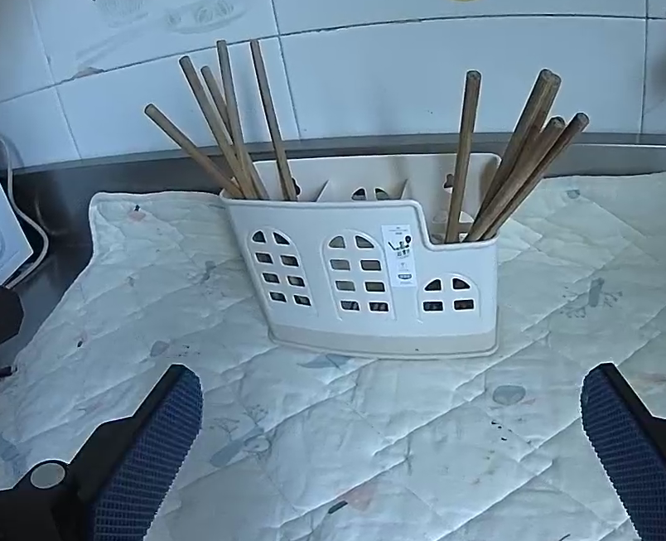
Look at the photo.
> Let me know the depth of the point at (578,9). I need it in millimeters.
About 342 millimeters
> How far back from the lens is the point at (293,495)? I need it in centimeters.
About 31.4 centimeters
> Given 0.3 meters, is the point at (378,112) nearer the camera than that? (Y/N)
N
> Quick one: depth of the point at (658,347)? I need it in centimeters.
About 33.5 centimeters
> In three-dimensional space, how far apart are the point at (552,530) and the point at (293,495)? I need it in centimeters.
About 16.5 centimeters
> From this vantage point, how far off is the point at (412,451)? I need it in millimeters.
About 324 millimeters
